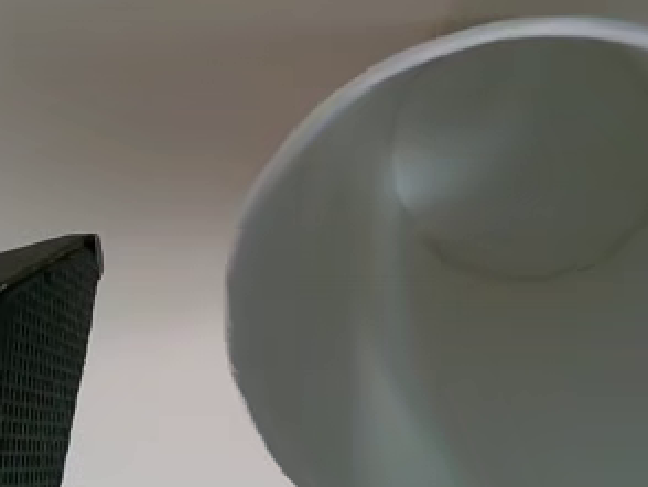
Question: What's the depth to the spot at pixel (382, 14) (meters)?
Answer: 0.168 m

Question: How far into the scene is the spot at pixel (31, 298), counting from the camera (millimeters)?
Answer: 79 mm

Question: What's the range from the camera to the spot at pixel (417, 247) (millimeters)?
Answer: 166 mm

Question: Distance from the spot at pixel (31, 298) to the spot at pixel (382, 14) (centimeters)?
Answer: 10.9 cm

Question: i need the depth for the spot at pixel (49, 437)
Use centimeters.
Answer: 8.5 cm

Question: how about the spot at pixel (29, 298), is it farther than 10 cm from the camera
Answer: No

